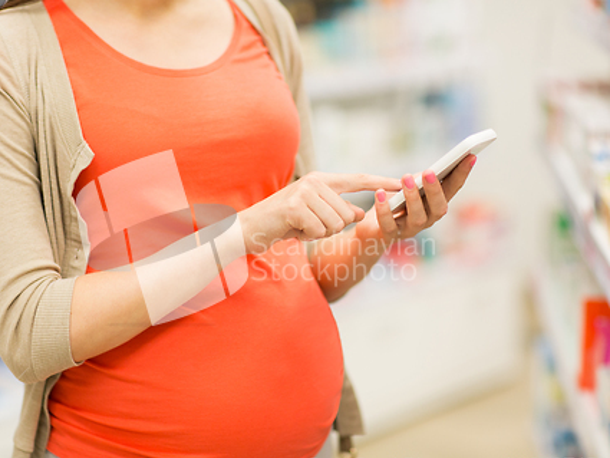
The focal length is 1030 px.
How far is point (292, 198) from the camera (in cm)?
95.7
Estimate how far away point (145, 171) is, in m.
1.010
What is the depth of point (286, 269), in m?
1.101
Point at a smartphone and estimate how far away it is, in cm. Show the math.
Position in the image: (448, 162)
Edges: (391, 207), (494, 131)
Span in the image = √((494 − 391)² + (207 − 131)²) = 128 px
Physical span ≈ 12.0 cm
Distance from the camera = focal length × physical span ÷ span in the image = 1030 × 12.0 ÷ 128 = 96.6 cm
